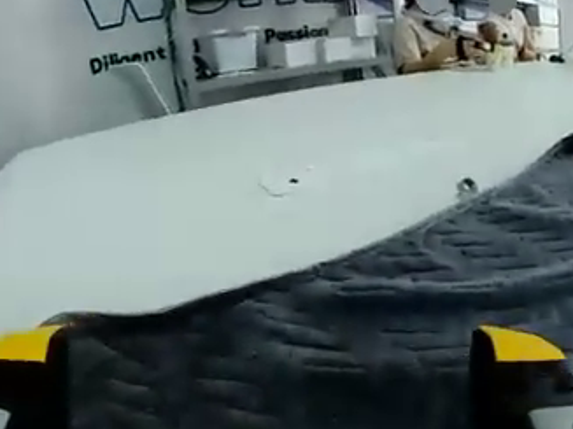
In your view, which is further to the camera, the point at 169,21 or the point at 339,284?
the point at 169,21

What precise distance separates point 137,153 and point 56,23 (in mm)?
2305

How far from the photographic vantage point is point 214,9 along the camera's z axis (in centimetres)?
254.6

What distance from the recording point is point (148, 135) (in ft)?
2.392

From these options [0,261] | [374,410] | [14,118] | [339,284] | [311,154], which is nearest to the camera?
[374,410]

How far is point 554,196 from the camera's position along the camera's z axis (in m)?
0.280

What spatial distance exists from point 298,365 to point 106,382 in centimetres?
10.0

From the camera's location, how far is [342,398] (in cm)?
15.3

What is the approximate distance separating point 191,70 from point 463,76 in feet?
5.552

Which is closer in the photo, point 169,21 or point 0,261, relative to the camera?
point 0,261

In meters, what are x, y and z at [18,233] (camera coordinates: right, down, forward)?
(-0.316, 0.034, 0.355)

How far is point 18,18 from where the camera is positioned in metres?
1.792

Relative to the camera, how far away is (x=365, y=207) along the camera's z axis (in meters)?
0.337

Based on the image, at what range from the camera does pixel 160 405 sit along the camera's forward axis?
155 mm

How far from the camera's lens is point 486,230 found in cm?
25.8

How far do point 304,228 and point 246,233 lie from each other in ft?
0.163

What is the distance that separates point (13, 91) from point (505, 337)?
281.8cm

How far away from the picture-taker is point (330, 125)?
2.052 feet

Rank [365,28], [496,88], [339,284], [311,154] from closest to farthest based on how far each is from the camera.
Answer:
[339,284] → [311,154] → [496,88] → [365,28]

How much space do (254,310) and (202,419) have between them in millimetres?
78

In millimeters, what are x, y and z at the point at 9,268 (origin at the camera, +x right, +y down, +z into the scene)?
(-267, 63, 284)

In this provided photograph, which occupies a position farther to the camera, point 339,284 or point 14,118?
point 14,118

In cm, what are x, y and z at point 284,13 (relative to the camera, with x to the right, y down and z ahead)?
(-1.5, -171.0, 282.7)
